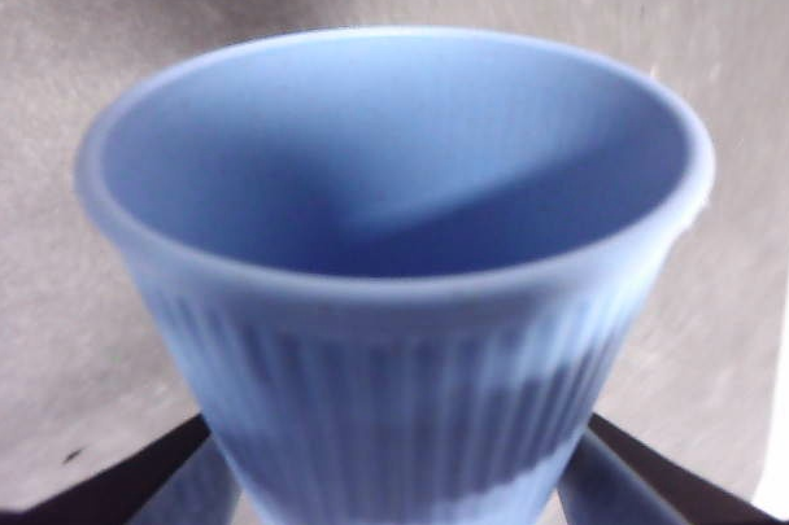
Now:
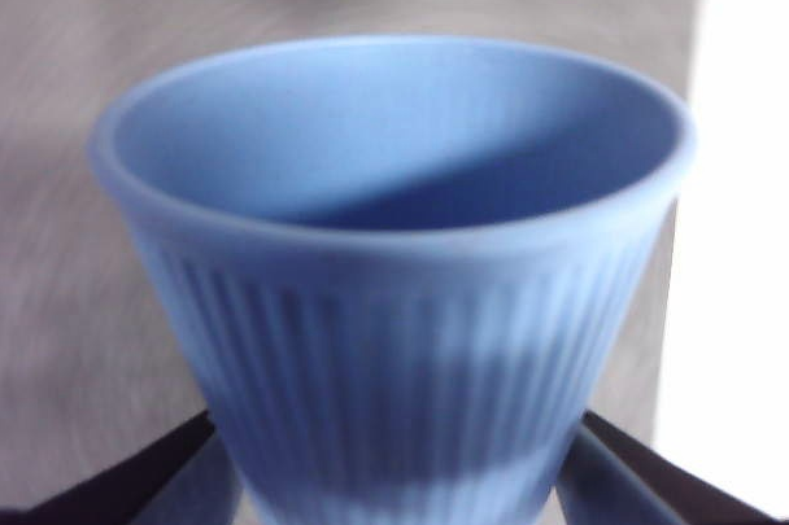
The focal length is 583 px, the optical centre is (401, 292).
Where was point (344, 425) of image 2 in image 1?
moved
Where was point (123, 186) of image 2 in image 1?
moved
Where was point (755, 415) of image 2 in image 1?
out of view
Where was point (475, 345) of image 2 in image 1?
moved
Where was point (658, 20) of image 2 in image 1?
out of view
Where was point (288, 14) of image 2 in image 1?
out of view
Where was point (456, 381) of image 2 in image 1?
moved
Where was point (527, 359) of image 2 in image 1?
moved
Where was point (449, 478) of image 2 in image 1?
moved
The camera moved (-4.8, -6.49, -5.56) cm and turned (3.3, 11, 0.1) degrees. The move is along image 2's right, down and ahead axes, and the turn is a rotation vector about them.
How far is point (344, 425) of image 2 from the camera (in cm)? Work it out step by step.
In image 1: it moved, so can't triangulate
Estimated depth ≈ 7.0 cm
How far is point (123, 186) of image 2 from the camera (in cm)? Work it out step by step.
In image 1: it moved, so can't triangulate
Estimated depth ≈ 6.2 cm
